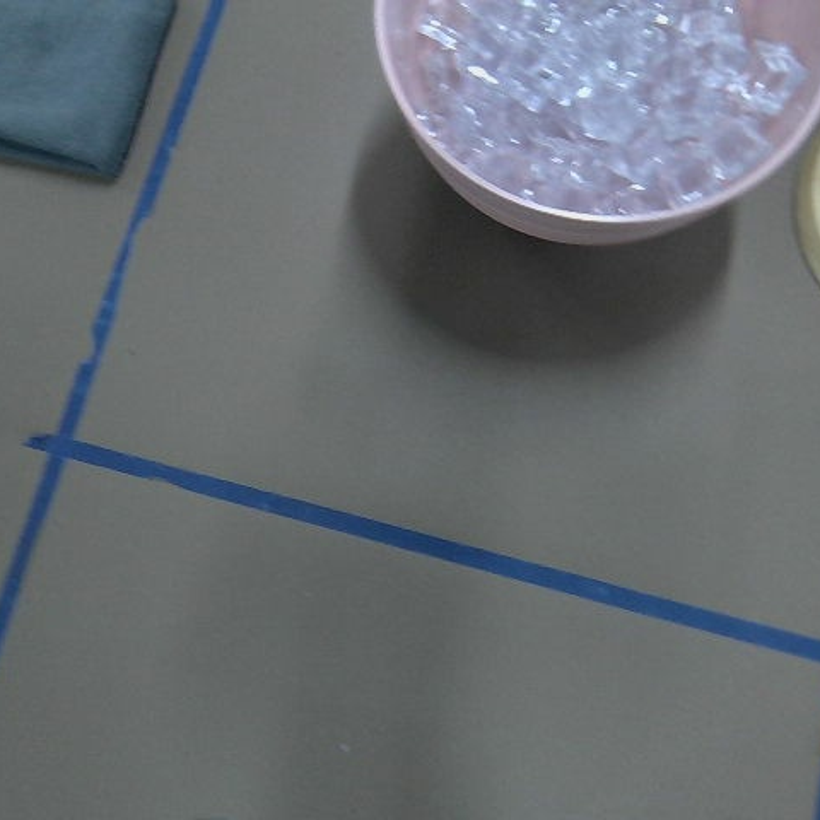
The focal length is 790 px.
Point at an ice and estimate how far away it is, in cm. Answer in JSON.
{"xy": [590, 106], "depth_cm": 38.1}
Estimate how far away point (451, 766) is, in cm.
36.9
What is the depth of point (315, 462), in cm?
40.2
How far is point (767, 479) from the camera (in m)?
0.391
